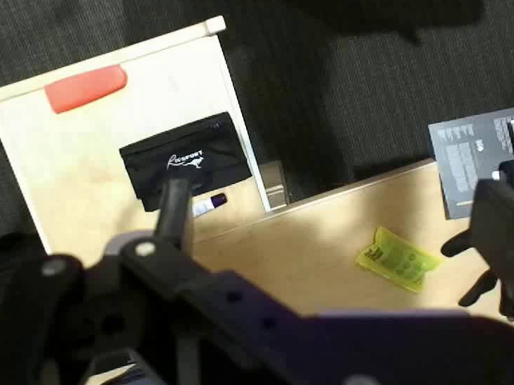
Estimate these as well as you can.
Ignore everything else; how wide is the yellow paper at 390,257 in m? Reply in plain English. To fit around the yellow paper at 390,257, the fingers should spread 0.06 metres.
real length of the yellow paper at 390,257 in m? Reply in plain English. At its longest, the yellow paper at 390,257 measures roughly 0.09 metres.
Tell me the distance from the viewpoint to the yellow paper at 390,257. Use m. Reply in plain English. Seen from the camera, the yellow paper at 390,257 lies at a depth of 0.70 metres.
